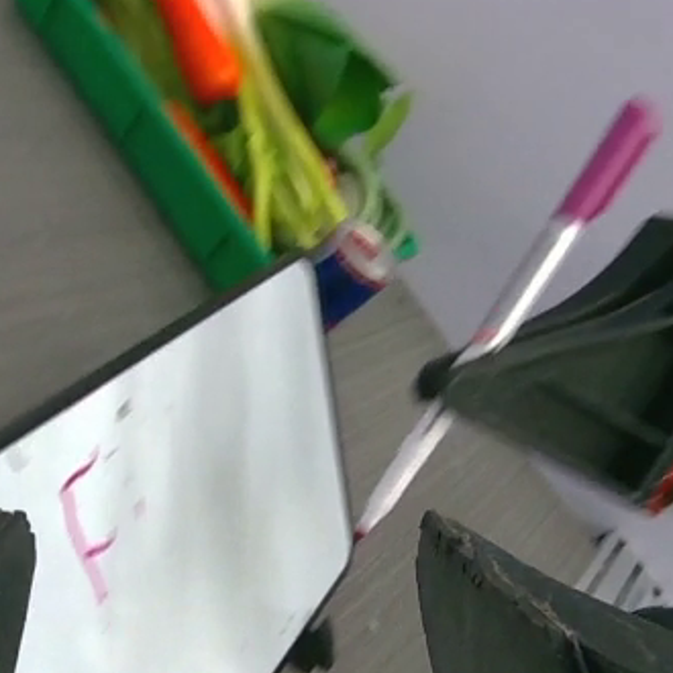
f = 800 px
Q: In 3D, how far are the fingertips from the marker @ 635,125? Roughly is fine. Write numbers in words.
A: Twenty centimetres
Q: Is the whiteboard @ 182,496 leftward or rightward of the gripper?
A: Left
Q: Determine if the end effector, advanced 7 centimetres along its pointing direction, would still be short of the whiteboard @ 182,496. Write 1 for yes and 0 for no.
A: 1
